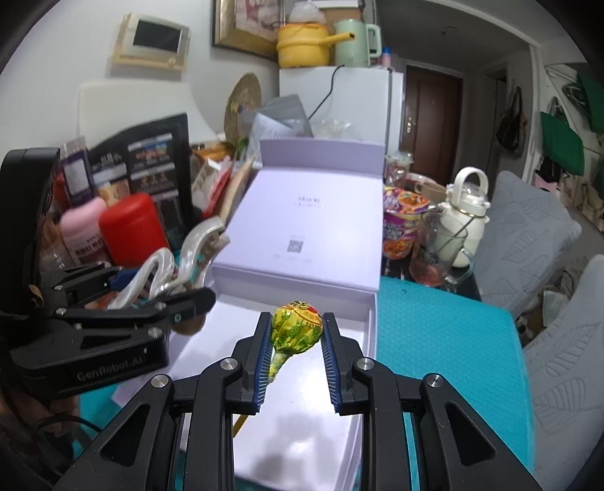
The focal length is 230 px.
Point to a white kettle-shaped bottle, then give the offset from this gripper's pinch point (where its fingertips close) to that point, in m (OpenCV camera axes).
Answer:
[464,211], offset (0.299, -0.120, 0.202)

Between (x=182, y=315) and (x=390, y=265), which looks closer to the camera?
(x=182, y=315)

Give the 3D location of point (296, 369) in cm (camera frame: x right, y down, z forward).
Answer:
(0.0, 12.4, 23.9)

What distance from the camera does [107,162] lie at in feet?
0.955

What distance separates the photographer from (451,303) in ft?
0.968

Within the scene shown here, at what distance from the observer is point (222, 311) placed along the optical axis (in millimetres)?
308

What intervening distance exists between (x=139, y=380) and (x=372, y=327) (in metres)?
0.260

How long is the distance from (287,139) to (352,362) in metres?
0.384

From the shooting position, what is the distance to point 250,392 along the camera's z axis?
0.064 metres

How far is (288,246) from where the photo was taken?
0.304 meters

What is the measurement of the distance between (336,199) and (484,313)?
11.79 inches

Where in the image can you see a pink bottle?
(81,227)

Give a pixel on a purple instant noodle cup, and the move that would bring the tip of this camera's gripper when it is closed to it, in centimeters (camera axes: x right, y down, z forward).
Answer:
[400, 222], offset (17.5, -9.6, 23.5)

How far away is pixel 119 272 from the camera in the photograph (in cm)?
14.2

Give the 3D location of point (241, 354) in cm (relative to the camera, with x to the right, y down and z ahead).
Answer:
(-2.1, 3.7, 8.3)

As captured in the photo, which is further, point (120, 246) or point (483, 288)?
point (483, 288)

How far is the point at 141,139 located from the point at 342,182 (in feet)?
1.180

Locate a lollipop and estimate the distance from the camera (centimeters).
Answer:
[298,326], 10.3 centimeters

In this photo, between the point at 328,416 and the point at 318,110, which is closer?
the point at 328,416

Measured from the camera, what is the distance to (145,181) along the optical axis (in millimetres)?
328

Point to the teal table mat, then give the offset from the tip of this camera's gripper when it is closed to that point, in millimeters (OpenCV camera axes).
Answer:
(445, 340), offset (197, 73, 121)

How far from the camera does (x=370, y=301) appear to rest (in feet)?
0.870
